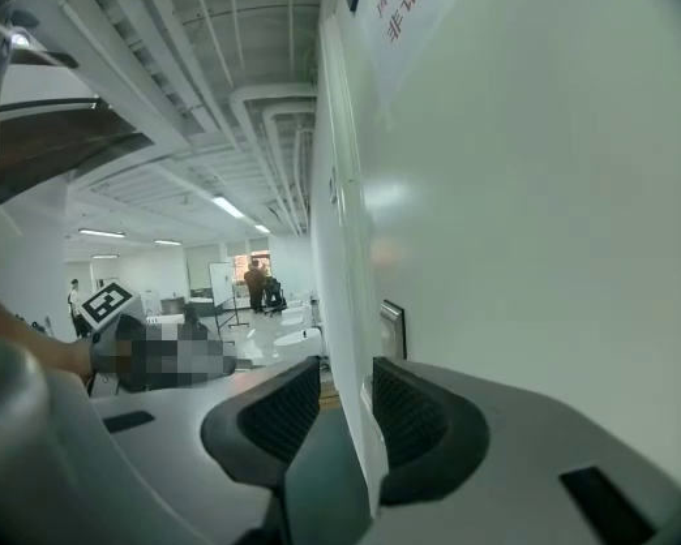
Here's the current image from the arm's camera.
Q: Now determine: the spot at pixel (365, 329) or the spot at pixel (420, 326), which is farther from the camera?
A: the spot at pixel (365, 329)
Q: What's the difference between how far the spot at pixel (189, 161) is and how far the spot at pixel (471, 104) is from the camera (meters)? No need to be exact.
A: roughly 1.40 m
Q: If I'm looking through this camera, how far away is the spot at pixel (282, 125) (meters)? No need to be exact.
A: roughly 1.37 m
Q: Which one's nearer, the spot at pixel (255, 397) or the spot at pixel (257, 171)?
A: the spot at pixel (255, 397)
